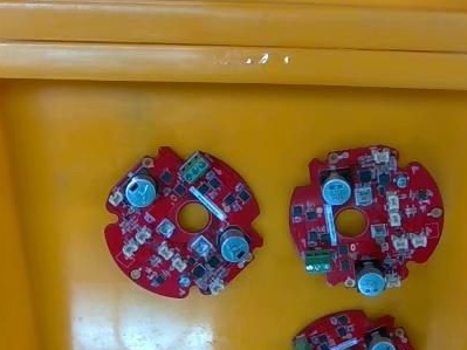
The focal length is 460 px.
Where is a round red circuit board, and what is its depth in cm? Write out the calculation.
Location: (402, 217)
Endpoints: (306, 185), (430, 255)
Size in pixels = sqrt((430 - 306)**2 + (255 - 185)**2) = 142 px
Real size ~ 8.6 cm
Distance from the camera = focal length * real size / size in pixels = 460 * 8.6 / 142 = 27.9 cm
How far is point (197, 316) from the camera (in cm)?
30.9
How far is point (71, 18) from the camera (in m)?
0.186
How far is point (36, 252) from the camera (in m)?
0.291
